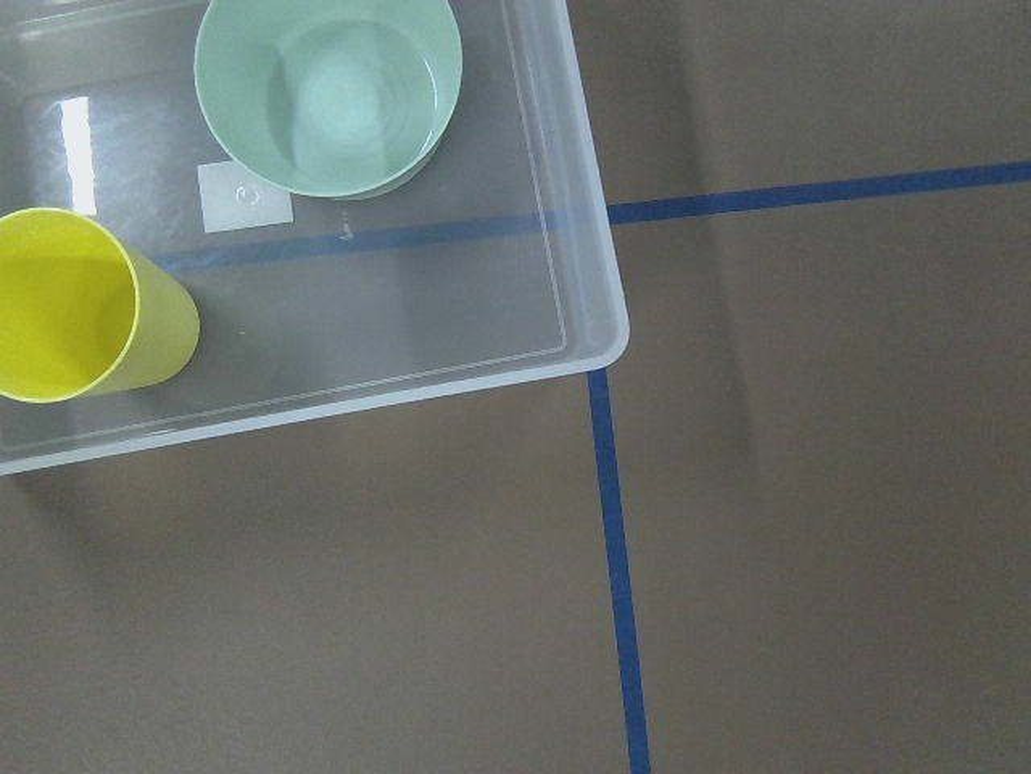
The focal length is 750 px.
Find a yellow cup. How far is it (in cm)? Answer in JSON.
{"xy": [94, 321], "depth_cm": 36.6}
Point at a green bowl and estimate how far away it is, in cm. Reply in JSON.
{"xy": [331, 95], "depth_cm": 37.7}
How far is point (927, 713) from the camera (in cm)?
36.7
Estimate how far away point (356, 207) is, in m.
0.376
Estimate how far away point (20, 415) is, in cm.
37.4
